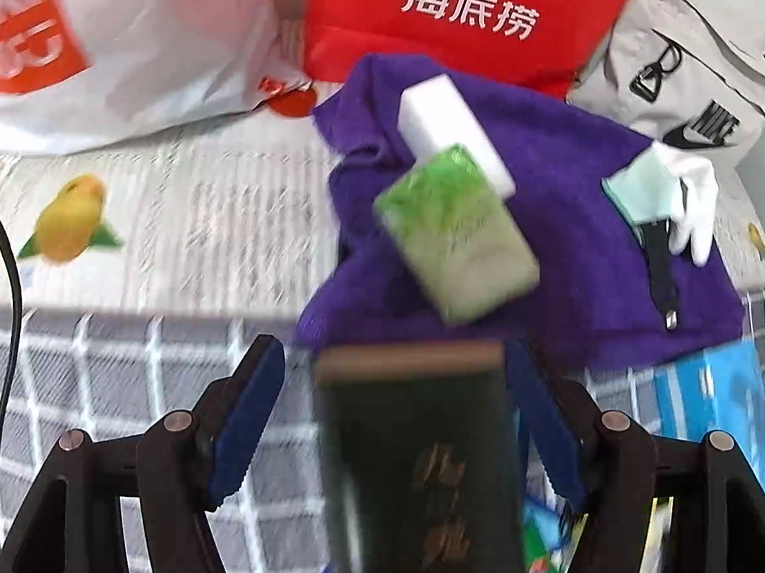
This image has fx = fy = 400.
Before I do anything, I need to know how wide the green tissue pack is. (Unit: inches)
2.1 inches

Next: the green tissue pack or the white glove, which is closer to the camera?
The green tissue pack

How far does the green tissue pack extend at its longest (inches)?
3.0 inches

Distance between the green tissue pack at (454, 232) and the purple towel at (590, 311) please
(Unit: inches)
5.1 inches

Please tell me the depth of the purple towel as seen from the camera. (Unit: inches)
9.5 inches

